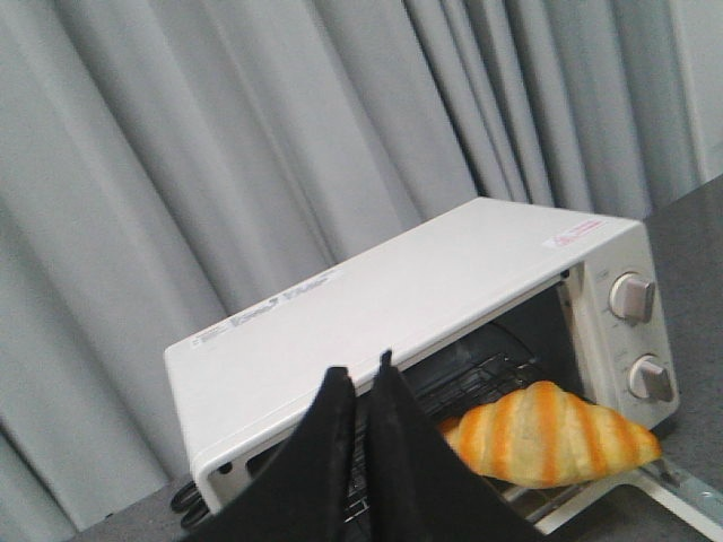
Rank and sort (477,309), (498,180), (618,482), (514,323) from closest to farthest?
(477,309), (618,482), (514,323), (498,180)

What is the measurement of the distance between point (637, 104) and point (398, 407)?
92.5cm

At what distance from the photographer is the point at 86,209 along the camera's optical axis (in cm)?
58.0

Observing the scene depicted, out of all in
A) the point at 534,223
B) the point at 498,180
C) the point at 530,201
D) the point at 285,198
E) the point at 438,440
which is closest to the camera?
the point at 438,440

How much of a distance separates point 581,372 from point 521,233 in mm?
117

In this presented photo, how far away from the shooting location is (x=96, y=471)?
2.047 ft

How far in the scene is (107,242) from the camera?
593 mm

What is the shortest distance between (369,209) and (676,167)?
54.5 centimetres

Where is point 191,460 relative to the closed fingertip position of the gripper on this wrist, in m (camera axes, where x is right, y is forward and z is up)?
(-0.097, 0.203, -0.087)

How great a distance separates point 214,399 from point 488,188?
52.7 cm

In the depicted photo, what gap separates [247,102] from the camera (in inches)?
25.20

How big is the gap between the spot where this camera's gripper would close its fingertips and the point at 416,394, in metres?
0.427

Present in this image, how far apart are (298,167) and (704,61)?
2.127 ft

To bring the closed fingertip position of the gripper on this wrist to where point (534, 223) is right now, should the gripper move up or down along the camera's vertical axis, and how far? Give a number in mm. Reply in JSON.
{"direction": "up", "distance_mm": 54}

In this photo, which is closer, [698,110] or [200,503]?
[200,503]

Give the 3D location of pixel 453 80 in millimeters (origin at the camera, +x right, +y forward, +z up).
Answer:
(118, 722, 217)

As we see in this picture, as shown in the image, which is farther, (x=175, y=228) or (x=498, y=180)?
(x=498, y=180)

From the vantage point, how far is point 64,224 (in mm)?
594

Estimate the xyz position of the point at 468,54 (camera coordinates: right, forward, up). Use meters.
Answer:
(0.137, 0.725, 0.251)

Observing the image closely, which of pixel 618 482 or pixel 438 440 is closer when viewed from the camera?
pixel 438 440

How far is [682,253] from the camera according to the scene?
722 millimetres

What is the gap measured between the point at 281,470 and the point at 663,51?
952 millimetres

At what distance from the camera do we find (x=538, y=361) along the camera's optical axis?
0.498m

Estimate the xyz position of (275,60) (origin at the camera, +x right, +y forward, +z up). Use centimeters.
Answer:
(-9.7, 62.6, 21.1)

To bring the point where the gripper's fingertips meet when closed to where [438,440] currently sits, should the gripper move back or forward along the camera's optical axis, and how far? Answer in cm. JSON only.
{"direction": "back", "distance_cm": 3.3}

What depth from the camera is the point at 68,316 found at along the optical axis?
61.0cm

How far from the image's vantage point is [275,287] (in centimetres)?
65.4
